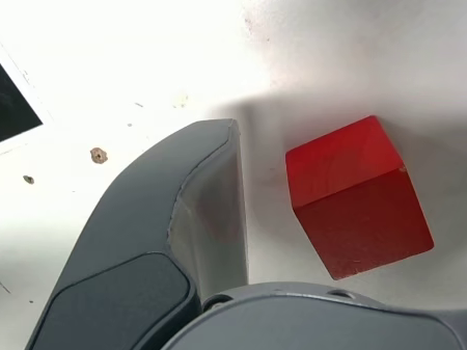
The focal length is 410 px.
Input: I need the width of the red cube. Roughly is fine. Tell me briefly.
Output: 4 cm or so.
Input: Find the depth of the red cube. Roughly is fine. Tell me briefly.
Output: Somewhere near 14 cm.
